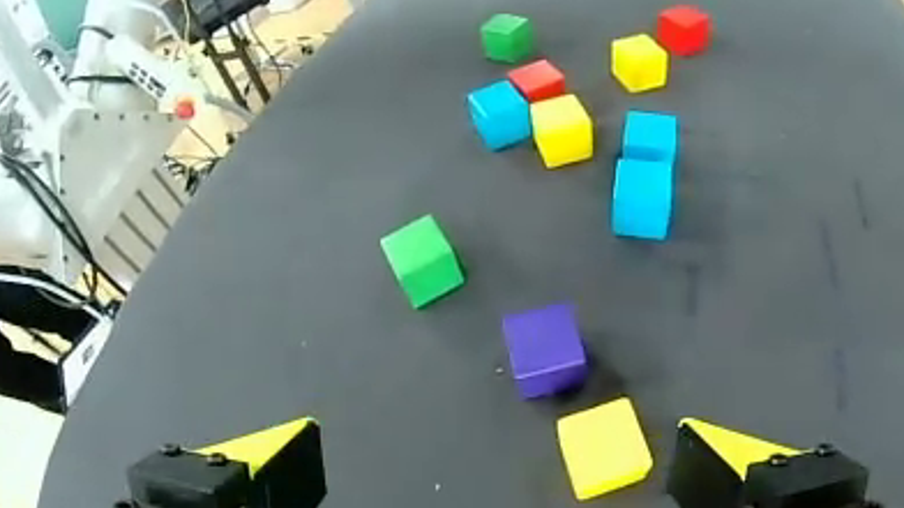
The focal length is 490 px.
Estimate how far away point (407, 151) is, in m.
0.331
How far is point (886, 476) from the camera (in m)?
0.162
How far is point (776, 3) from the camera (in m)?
0.411
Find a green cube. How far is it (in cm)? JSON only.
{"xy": [420, 255], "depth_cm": 23.6}
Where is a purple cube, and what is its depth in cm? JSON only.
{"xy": [543, 342], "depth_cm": 20.1}
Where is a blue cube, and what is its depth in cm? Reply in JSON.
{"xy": [496, 109], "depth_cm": 29.9}
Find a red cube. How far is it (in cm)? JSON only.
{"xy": [681, 24], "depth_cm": 34.2}
